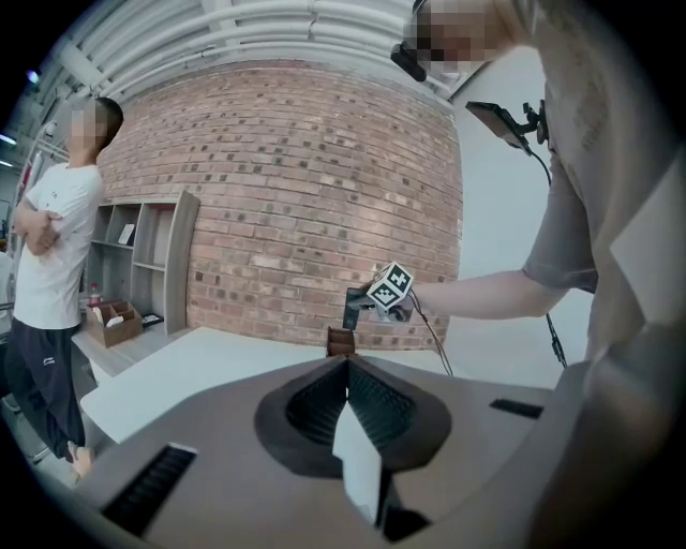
[request] Which is the far one, the remote at <351, 309> or the holder at <342, 341>?
[reply] the holder
[request] What's the z-distance of pixel <304, 292> from the camera?
[reply] 27.2 inches
[request] Could you estimate how far pixel <450, 253> is from the camera?
[reply] 32.2 inches
[request] Can you tell me whether pixel <251, 364> or pixel <344, 254> is closer to the camera?
[reply] pixel <251, 364>
